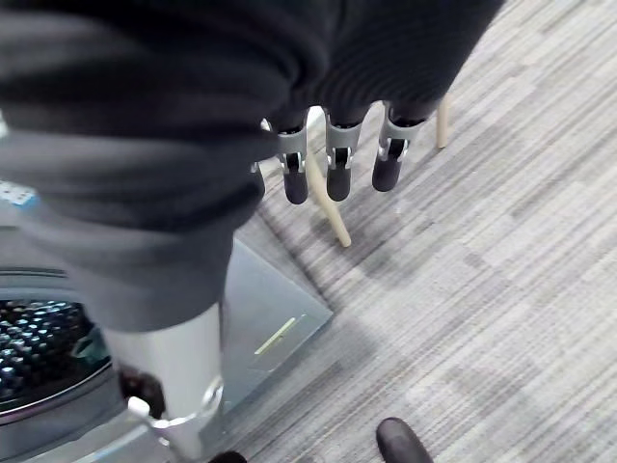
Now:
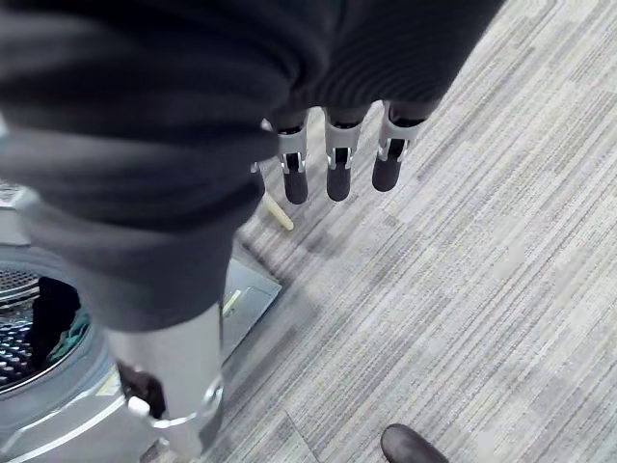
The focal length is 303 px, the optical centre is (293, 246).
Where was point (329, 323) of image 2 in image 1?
[384, 367]
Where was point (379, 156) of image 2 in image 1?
on the gripper
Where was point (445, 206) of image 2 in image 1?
[546, 256]
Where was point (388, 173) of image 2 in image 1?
on the gripper
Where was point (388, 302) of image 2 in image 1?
[462, 358]
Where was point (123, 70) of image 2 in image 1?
on the gripper
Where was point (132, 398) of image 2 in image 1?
on the gripper
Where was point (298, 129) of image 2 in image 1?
on the gripper
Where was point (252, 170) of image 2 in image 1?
on the gripper
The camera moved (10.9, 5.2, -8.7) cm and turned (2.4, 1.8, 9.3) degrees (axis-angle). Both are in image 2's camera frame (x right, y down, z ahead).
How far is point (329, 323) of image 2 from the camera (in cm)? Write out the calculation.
Same point in image 1: (384, 367)
Lens distortion: small
Corrected for the turn = (384, 367) rotated by (-2.4, -1.8, -9.3) degrees = (395, 365)
Parallax in x = 395 - 329 = 66 px
Pixels from centre = 395 - 293 = 102 px
Depth = (focal length · move right - pixels from centre · move ahead) / parallax = (303 · 10.9 - 102 · (-8.7)) / 66 = (3302.7 - (-887.4)) / 66 = 4190.1 / 66 = 63.5 cm
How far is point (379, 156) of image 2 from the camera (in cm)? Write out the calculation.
Same point in image 1: it moves with the camera, so can't triangulate
Depth by eye ≈ 15.4 cm
